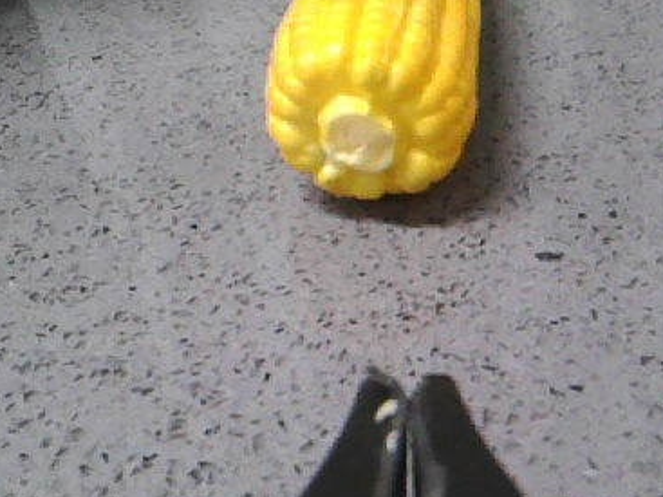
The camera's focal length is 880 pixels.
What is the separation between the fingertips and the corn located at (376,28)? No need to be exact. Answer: around 0.11 meters
